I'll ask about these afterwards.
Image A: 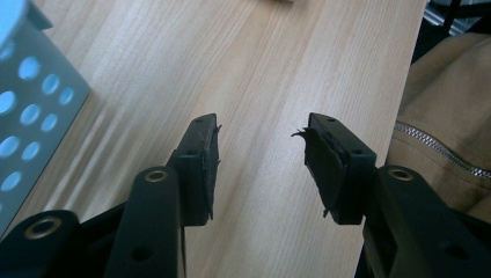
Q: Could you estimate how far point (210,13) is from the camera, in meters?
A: 0.17
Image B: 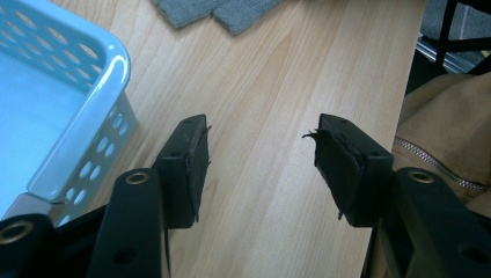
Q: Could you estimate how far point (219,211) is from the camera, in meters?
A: 0.17
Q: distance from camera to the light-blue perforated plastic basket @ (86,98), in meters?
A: 0.09
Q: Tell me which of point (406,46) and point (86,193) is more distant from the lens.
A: point (406,46)
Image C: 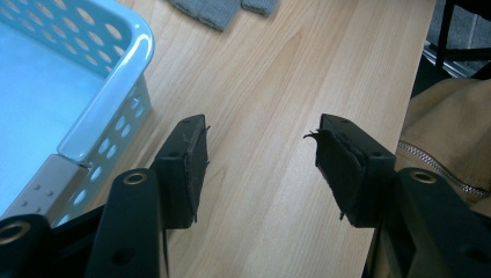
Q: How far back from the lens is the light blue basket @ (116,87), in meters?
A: 0.10
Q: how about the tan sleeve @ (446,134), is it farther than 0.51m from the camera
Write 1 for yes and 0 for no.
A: 0
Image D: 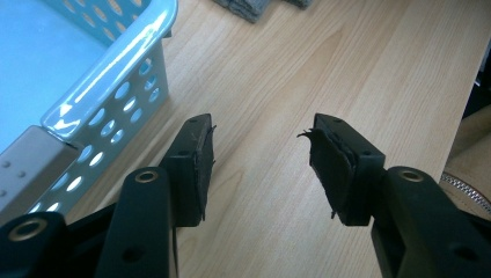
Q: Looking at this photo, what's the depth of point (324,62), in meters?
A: 0.20
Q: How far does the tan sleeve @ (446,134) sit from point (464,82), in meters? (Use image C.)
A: 0.11
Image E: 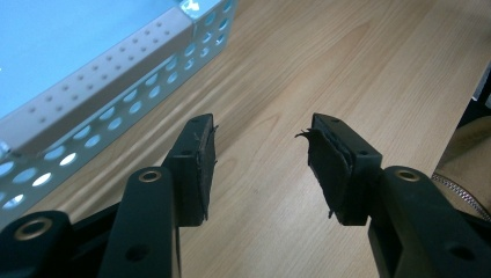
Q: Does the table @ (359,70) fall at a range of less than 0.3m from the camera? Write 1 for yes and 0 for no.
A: 1
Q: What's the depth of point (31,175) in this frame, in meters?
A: 0.12
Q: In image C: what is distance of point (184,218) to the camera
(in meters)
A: 0.08
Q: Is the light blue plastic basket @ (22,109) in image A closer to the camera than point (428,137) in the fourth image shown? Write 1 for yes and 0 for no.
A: 1
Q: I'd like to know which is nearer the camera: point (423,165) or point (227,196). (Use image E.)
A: point (227,196)
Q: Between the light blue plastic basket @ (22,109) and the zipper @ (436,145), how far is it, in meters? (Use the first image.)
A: 0.26
